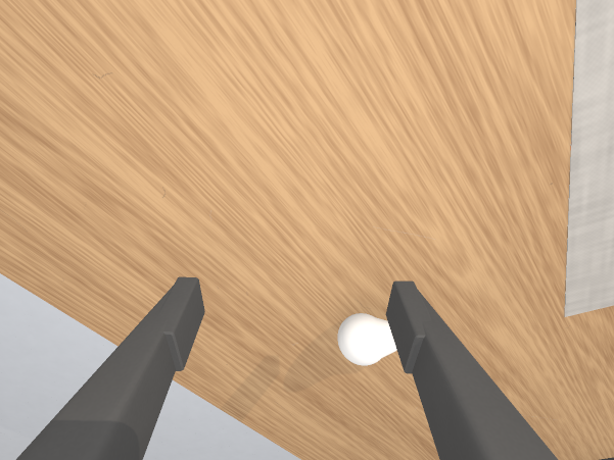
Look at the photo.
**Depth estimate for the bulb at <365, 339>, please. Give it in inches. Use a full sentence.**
Seen from the camera, the bulb at <365, 339> lies at a depth of 5.6 inches.

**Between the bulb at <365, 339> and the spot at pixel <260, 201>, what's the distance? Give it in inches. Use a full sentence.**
Measured point to point, the bulb at <365, 339> and the spot at pixel <260, 201> are 3.2 inches apart.

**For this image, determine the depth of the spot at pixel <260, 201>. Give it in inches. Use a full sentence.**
The distance between the lens and the spot at pixel <260, 201> is 5.1 inches.

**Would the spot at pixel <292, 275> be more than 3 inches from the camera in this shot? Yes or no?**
Yes.

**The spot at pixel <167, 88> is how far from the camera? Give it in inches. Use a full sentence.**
From where the picture was taken, the spot at pixel <167, 88> is about 4.2 inches away.

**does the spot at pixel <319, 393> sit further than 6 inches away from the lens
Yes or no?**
Yes.

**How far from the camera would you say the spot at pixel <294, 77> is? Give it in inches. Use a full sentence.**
The scene depth at the spot at pixel <294, 77> is 4.2 inches.

